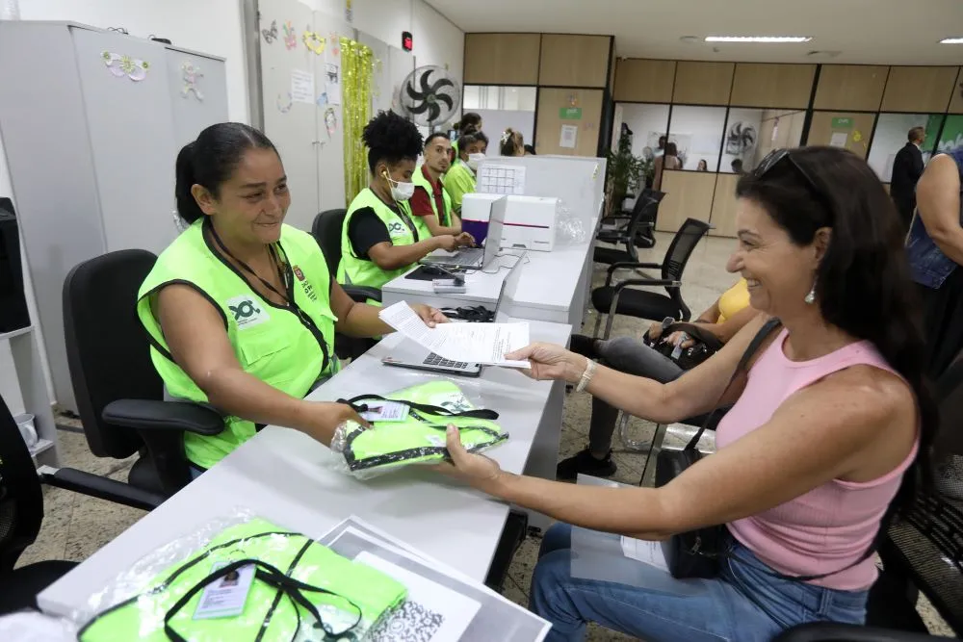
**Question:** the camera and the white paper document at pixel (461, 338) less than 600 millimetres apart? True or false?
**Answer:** false

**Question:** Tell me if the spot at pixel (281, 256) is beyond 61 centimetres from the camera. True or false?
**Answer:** true

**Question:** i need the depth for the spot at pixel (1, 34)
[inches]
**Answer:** That's 76.8 inches.

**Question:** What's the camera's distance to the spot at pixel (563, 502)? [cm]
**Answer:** Close to 96.5 centimetres.

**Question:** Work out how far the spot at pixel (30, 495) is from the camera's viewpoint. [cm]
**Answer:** 110.5 centimetres.

